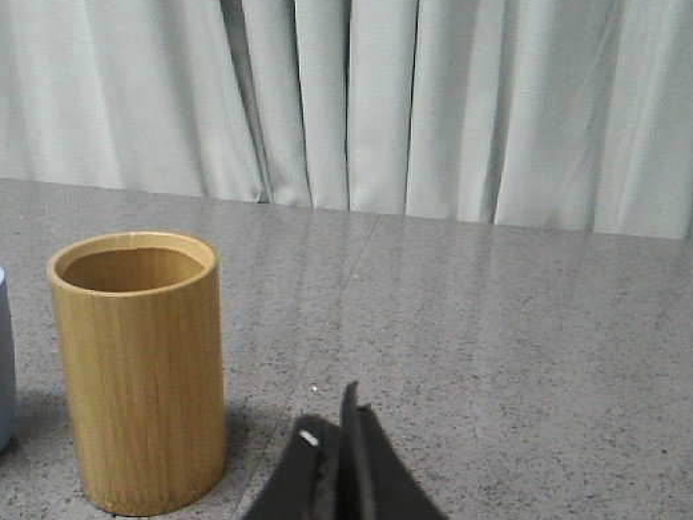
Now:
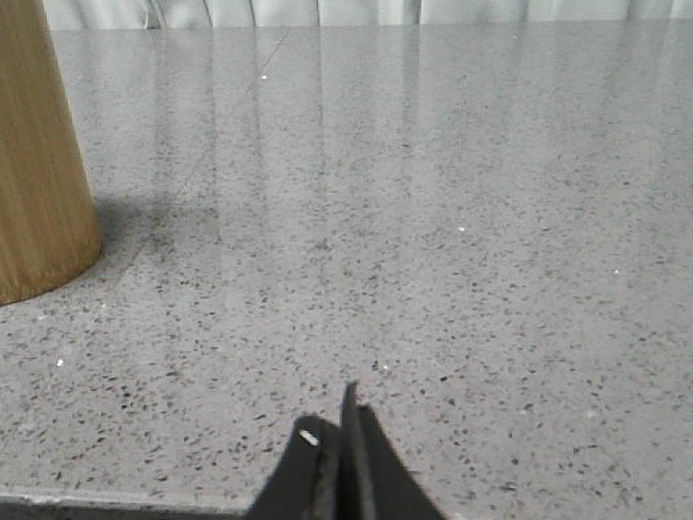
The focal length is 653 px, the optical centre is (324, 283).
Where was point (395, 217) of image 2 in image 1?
[463, 461]
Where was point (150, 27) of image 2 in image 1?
[260, 201]
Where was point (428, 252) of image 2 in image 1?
[489, 506]
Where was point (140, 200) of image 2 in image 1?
[254, 412]
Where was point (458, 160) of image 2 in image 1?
[519, 399]
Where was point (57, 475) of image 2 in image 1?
out of view
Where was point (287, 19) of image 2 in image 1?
[378, 207]
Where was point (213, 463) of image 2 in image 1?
out of view
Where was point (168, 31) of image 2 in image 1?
[275, 207]
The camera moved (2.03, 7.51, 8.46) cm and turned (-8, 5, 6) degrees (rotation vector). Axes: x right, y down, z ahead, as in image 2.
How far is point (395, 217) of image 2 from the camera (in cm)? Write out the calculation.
Same point in image 1: (463, 461)
Lens distortion: small
Without the rotation = (463, 461) rotated by (8, -5, -6) degrees = (414, 352)
Shift in y = 352 - 217 = 135 px
Pixels from centre = 352 - 283 = 69 px
Depth = (focal length * move down - pixels from centre * move ahead) / shift = (653 * 7.51 - 69 * 8.46) / 135 = (4904.03 - 583.74) / 135 = 4320.29 / 135 = 32.0 cm
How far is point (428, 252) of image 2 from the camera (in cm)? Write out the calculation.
Same point in image 1: (489, 506)
Lens distortion: small
Without the rotation = (489, 506) rotated by (8, -5, -6) degrees = (441, 391)
Shift in y = 391 - 252 = 139 px
Pixels from centre = 391 - 283 = 108 px
Depth = (focal length * move down - pixels from centre * move ahead) / shift = (653 * 7.51 - 108 * 8.46) / 139 = (4904.03 - 913.68) / 139 = 3990.35 / 139 = 28.7 cm
